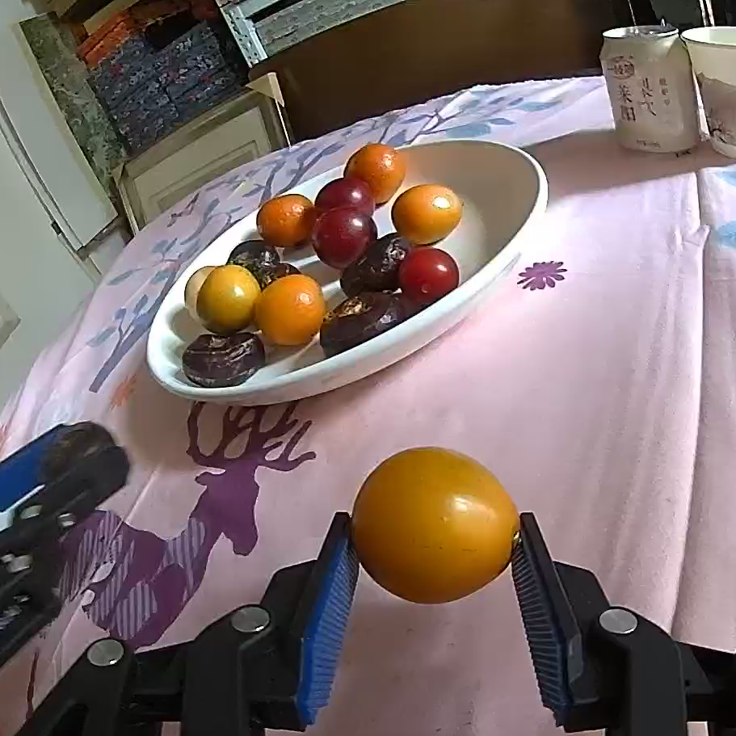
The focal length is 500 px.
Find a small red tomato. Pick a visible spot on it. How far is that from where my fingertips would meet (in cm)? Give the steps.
Where the fingertips would meet: at (440, 538), depth ~ 12.9 cm
Small red tomato: at (426, 275), depth ~ 22.0 cm
Ahead = object depth - fingertip depth = 22.0 - 12.9 = 9.1 cm
Right of the fingertips ~ -0.6 cm
Down from the fingertips ~ -9.3 cm
Total distance = sqrt(ahead**2 + right**2 + down**2) = sqrt(9.1**2 + (-0.6)**2 + (-9.3)**2) = 13.0 cm
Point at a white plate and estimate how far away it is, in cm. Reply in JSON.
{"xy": [502, 187], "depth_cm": 28.1}
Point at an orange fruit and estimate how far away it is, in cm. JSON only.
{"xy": [292, 304], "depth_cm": 23.5}
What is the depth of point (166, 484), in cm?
23.1
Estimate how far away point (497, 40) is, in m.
0.888
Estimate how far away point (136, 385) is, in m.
0.313
